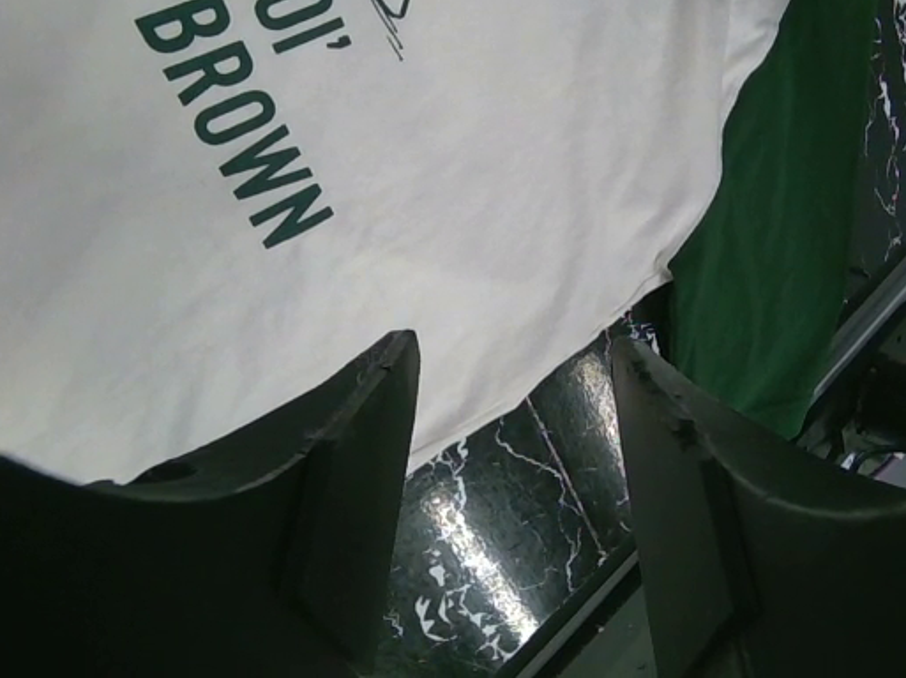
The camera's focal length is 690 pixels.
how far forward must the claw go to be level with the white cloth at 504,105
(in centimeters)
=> 17.6 centimeters
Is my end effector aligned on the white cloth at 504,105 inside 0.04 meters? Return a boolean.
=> false
